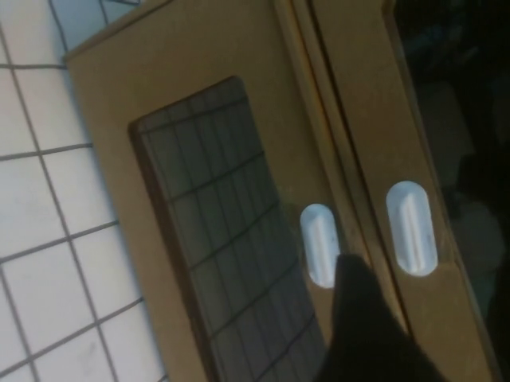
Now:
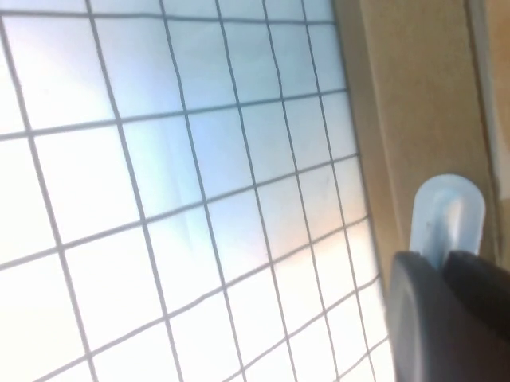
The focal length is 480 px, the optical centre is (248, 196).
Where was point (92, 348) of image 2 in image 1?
out of view
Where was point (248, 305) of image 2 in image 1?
out of view
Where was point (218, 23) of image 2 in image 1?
out of view
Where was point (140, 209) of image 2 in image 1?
out of view
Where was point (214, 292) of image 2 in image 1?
out of view
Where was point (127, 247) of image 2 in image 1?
out of view
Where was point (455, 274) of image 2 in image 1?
on the gripper
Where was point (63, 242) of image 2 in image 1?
out of view
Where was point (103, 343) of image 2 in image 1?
out of view
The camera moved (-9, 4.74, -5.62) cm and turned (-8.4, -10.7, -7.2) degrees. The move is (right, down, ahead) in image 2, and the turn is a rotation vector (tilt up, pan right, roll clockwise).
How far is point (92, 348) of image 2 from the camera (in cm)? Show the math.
In image 1: out of view, so can't triangulate
Depth by eye ~ 21.5 cm
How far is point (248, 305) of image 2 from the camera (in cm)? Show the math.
In image 1: out of view, so can't triangulate
Depth by eye ~ 28.3 cm
